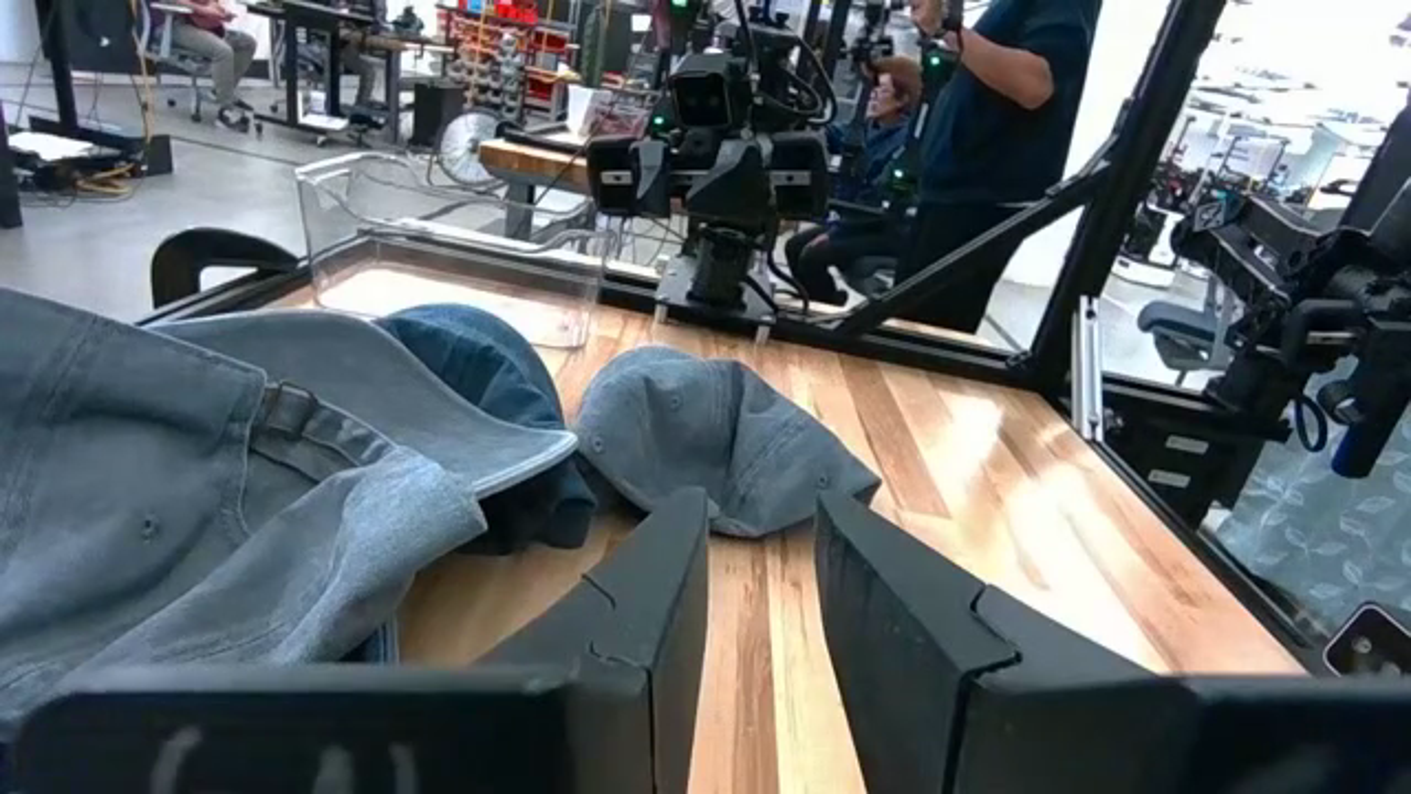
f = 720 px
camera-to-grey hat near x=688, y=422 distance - 0.42 m.
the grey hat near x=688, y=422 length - 0.18 m.
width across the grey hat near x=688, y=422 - 0.09 m.
